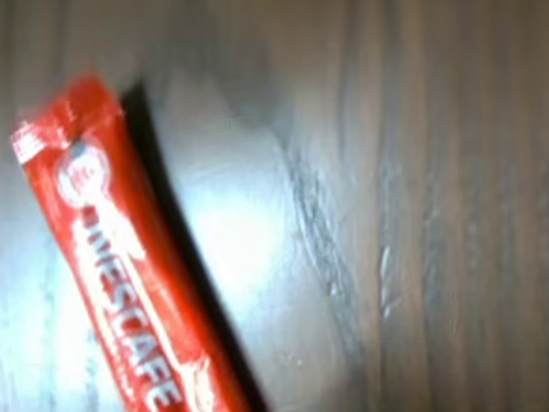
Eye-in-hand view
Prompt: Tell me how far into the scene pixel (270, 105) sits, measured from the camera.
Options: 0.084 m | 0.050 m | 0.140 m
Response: 0.140 m

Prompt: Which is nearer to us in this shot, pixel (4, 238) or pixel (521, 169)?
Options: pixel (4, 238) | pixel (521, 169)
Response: pixel (521, 169)

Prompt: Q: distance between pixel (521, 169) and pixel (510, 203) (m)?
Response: 0.007 m

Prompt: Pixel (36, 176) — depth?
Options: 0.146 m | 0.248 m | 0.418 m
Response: 0.146 m

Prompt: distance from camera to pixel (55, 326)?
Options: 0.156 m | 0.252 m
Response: 0.156 m

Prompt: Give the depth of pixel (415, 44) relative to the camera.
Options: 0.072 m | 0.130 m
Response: 0.130 m

